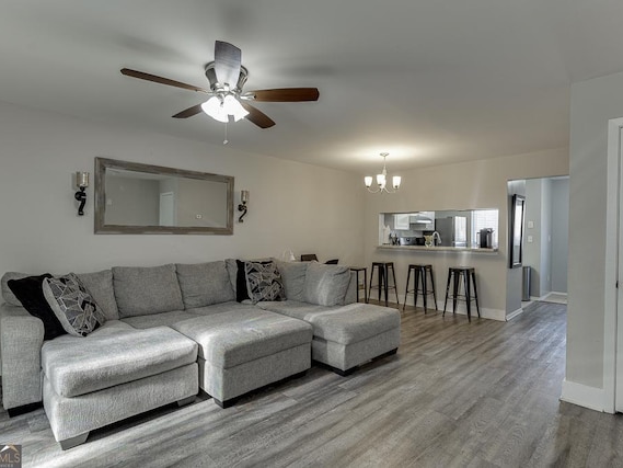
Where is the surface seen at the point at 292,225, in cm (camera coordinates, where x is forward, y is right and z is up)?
(536, -30, 14)

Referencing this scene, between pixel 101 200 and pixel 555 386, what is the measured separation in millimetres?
4530

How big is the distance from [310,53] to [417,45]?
0.65 metres

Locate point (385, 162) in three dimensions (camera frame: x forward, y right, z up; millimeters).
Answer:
(5441, 1169, 1122)

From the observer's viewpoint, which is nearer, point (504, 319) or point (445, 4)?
point (445, 4)

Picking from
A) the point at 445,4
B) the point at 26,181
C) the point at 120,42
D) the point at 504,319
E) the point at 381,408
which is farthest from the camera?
the point at 504,319

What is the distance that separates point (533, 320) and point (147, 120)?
18.9ft

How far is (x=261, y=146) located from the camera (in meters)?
4.39

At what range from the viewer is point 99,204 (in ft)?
11.3

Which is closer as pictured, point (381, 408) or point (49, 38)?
point (49, 38)

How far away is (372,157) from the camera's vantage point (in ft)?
16.5

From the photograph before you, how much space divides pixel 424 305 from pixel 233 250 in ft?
10.8

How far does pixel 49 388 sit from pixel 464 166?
5.64 m

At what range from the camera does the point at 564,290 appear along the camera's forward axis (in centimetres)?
717

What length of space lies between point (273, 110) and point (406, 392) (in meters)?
2.65

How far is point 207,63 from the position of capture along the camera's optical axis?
2269 mm

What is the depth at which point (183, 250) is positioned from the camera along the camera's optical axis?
4.09 m

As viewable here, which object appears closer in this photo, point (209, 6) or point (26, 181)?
point (209, 6)

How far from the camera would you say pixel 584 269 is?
2.67 metres

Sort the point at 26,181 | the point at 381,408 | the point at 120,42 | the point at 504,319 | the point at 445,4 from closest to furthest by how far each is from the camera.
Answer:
the point at 445,4
the point at 120,42
the point at 381,408
the point at 26,181
the point at 504,319

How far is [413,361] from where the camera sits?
3.45 m

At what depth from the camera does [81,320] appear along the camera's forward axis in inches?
101

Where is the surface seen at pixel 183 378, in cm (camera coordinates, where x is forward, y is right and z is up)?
(245, -93, -105)
